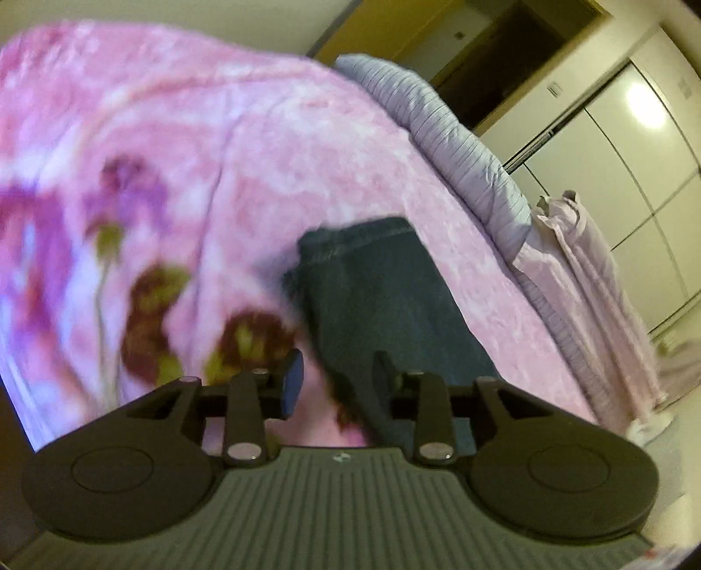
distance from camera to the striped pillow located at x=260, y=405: no striped pillow in this image
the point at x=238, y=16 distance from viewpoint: 101cm
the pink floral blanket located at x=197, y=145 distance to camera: 21cm
